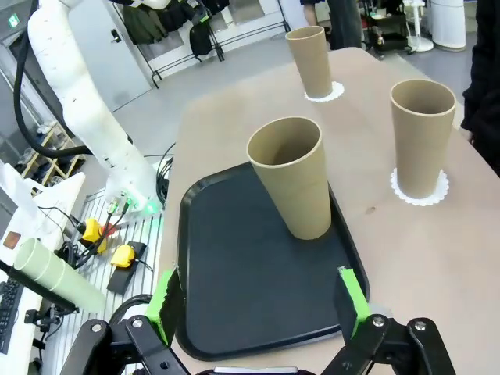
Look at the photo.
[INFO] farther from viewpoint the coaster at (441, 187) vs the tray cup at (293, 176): the coaster
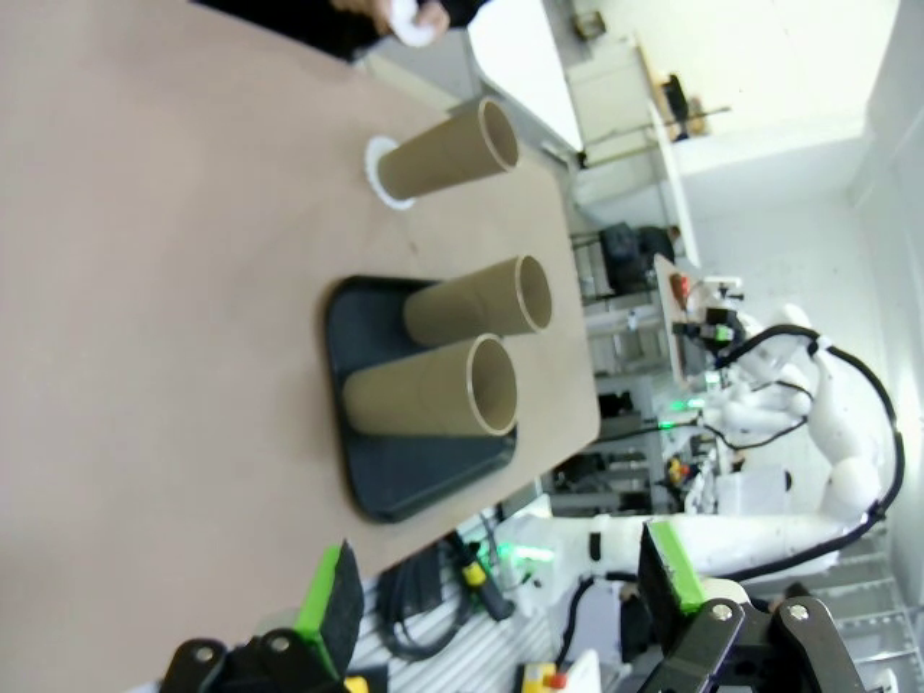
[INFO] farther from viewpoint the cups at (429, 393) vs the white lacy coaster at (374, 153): the white lacy coaster
